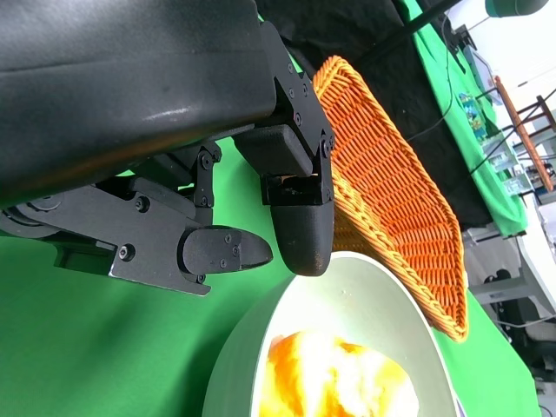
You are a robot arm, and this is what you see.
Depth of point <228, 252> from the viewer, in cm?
About 11.3 cm.
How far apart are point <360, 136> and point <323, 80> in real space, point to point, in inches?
About 4.6 in.
